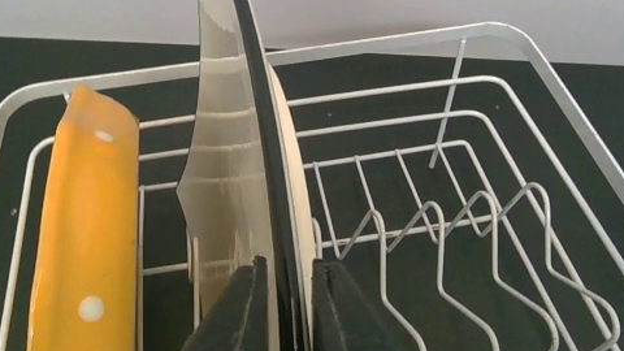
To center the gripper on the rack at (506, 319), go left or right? My answer: right.
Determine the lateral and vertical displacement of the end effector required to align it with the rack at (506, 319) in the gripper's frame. Shift 13.4 cm to the right and 17.1 cm down.
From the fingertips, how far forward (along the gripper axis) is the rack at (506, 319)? Roughly 15.1 cm ahead of the tips.
